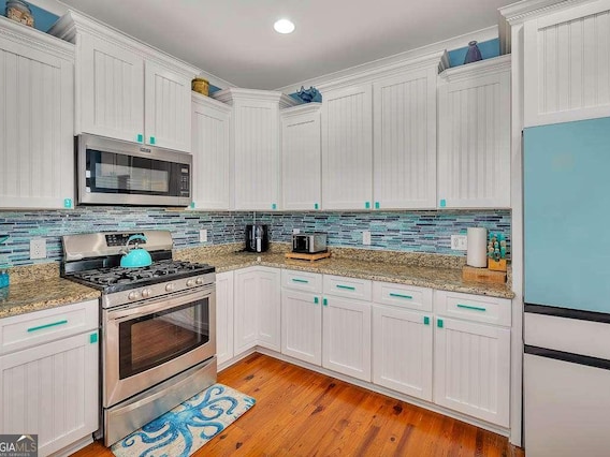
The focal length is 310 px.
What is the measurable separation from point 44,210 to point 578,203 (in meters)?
3.21

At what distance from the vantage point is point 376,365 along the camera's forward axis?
2352mm

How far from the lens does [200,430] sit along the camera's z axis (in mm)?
1976

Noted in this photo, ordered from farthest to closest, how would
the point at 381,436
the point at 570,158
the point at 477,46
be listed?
the point at 477,46 > the point at 381,436 > the point at 570,158

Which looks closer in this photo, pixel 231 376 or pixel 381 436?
pixel 381 436

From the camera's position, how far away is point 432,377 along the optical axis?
2.11 meters

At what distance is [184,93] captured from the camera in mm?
2649

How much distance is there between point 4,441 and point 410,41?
366 centimetres

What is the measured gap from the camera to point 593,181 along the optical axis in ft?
4.91

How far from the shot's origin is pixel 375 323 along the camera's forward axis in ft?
7.70

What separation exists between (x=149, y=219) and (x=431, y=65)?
264 centimetres

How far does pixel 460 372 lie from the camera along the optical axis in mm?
2001

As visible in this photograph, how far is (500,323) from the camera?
1847 mm

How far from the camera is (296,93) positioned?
3359 millimetres

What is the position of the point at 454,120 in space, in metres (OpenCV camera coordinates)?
(1.11, -0.80, 2.27)

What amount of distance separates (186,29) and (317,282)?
225cm

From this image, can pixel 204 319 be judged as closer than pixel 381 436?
No

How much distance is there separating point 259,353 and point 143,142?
2.18 metres

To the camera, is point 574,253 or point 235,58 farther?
point 235,58

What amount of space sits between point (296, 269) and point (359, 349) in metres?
0.83

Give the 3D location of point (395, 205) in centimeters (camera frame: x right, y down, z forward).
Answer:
(75, -19, 256)

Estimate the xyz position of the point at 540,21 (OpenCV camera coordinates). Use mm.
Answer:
(1298, -1137, 1674)

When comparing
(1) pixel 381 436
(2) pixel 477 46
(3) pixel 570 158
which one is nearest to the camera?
(3) pixel 570 158
